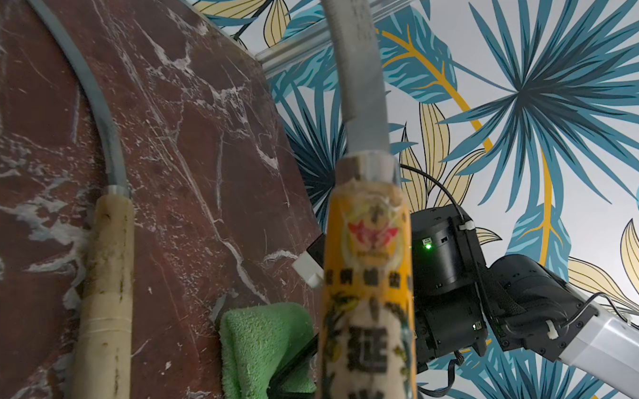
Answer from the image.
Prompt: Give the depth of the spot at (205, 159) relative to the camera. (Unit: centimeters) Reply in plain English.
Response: Seen from the camera, the spot at (205, 159) lies at a depth of 36.8 centimeters.

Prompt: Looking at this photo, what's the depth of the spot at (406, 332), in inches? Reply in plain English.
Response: The spot at (406, 332) has a depth from the camera of 2.5 inches.

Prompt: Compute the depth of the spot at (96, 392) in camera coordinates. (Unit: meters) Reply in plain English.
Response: The spot at (96, 392) appears at a camera distance of 0.169 meters.

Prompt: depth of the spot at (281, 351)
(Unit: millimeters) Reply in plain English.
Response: In camera coordinates, the spot at (281, 351) has a depth of 277 millimeters.

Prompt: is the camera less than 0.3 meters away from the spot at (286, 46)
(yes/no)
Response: No

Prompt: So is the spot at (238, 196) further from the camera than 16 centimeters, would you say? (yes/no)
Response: Yes

